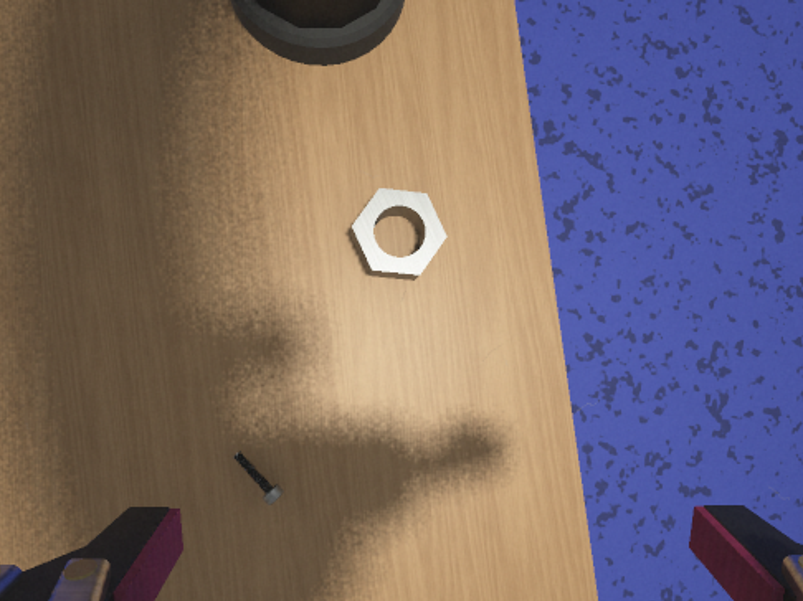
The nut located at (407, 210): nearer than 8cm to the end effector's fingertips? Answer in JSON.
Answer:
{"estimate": false}
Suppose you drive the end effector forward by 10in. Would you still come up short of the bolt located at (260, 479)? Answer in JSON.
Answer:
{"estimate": false}
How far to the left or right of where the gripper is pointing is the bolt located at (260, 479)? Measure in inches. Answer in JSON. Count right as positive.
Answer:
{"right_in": -2.7}
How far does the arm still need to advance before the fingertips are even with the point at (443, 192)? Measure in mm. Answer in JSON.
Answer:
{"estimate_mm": 195}
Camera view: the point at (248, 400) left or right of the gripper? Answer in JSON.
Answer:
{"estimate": "left"}
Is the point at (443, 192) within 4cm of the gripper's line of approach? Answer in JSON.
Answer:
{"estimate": false}
